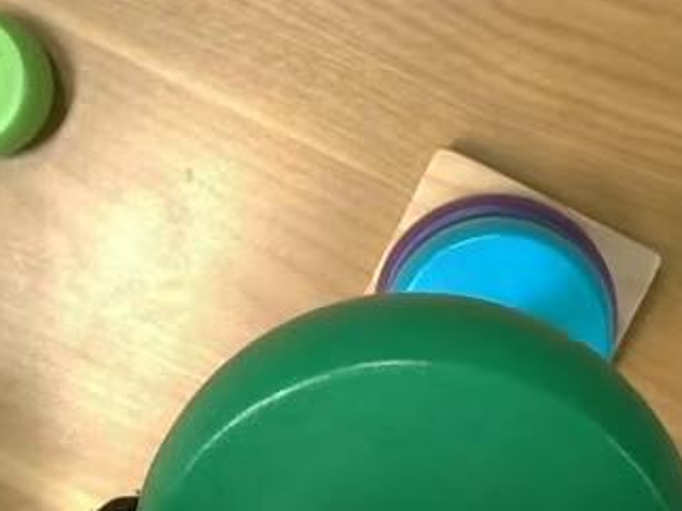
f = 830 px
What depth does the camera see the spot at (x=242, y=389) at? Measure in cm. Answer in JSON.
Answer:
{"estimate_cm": 8.0}
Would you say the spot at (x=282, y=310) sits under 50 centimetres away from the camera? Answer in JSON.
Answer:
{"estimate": true}
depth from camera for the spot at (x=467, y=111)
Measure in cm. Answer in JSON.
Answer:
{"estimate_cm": 28.9}
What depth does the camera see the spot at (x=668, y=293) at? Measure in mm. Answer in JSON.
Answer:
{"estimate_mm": 282}
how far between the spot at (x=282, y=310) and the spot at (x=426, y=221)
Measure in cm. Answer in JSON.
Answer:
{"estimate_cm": 7.3}
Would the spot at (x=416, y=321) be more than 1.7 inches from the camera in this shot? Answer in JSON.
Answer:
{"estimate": true}
